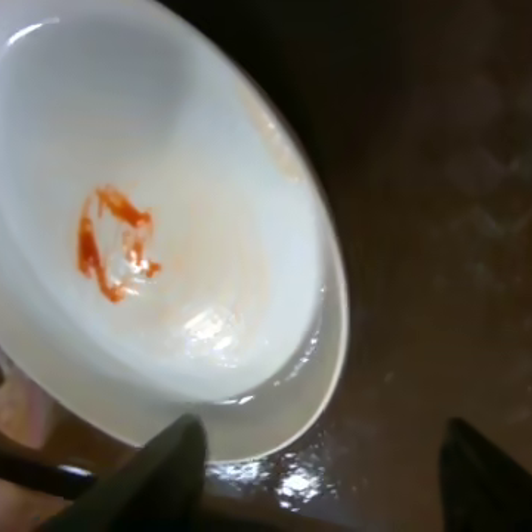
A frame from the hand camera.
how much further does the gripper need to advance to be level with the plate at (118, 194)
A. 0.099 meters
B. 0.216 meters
A
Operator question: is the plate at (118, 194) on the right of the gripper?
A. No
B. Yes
A
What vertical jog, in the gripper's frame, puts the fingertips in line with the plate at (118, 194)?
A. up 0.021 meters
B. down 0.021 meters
A
